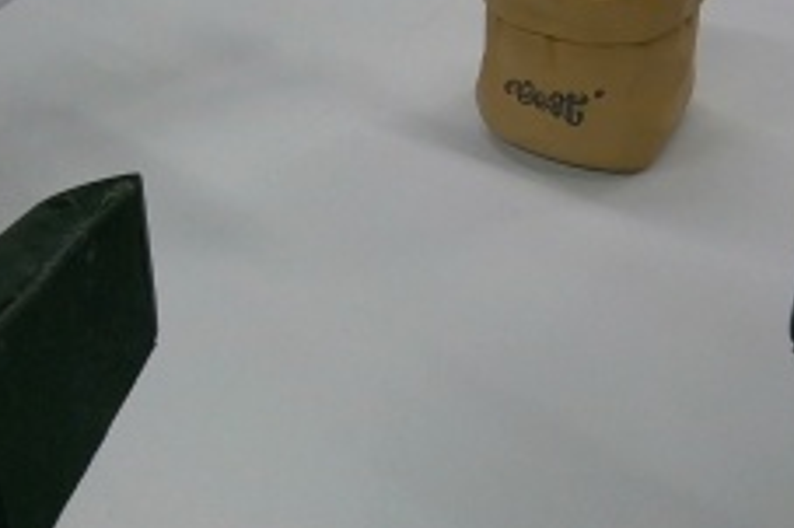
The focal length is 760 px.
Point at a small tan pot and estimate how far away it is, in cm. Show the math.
Location: (589, 47)
Edge pixels: (487, 25), (692, 49)
Apparent size = sqrt((692 - 487)^2 + (49 - 25)^2) = 206 px
Actual size ≈ 7.2 cm
Distance = focal length * actual size / apparent size = 760 * 7.2 / 206 = 26.6 cm
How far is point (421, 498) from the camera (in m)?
0.202
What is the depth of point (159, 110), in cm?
37.0
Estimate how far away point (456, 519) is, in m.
0.196
